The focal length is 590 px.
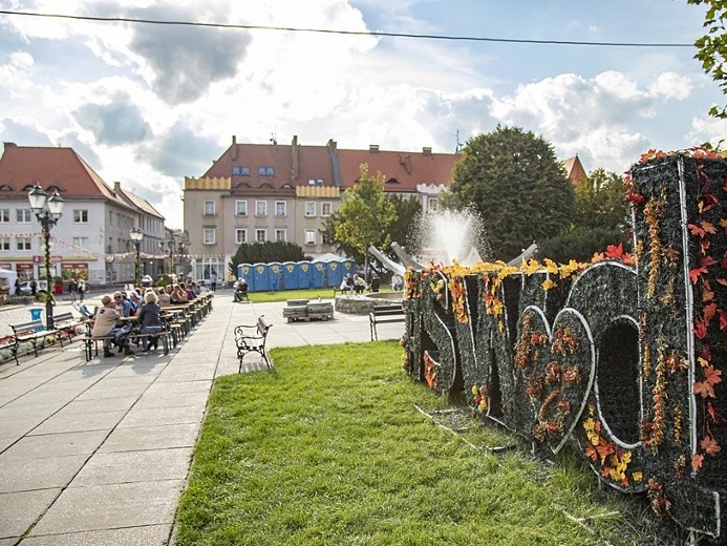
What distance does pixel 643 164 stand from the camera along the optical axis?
13.5 ft

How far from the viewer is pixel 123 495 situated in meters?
5.36

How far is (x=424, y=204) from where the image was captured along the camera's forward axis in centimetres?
6730

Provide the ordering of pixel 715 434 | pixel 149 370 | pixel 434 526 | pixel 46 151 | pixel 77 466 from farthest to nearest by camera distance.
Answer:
pixel 46 151
pixel 149 370
pixel 77 466
pixel 434 526
pixel 715 434

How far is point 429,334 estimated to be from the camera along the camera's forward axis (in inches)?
354

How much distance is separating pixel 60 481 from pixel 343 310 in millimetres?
19391

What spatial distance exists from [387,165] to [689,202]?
68028 millimetres

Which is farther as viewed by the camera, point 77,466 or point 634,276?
point 77,466

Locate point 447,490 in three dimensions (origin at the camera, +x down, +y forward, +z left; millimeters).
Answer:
(1845, 5027, -712)

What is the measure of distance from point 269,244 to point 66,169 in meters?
22.5

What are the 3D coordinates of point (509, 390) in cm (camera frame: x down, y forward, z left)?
(125, 633, -156)

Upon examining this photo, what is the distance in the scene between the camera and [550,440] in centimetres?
546

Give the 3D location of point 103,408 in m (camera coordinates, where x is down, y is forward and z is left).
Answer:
(2.02, 8.89, 3.86)

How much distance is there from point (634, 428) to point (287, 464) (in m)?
3.20

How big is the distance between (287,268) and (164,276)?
9.75 m

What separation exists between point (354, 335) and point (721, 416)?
13289 millimetres

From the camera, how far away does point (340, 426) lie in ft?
23.4

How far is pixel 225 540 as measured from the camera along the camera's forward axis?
4335mm

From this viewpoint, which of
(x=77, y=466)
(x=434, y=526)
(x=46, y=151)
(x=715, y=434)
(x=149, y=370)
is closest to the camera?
(x=715, y=434)

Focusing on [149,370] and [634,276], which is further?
[149,370]

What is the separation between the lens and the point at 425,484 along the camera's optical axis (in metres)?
5.23

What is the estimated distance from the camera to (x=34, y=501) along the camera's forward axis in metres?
5.33

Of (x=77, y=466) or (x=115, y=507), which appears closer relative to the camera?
(x=115, y=507)
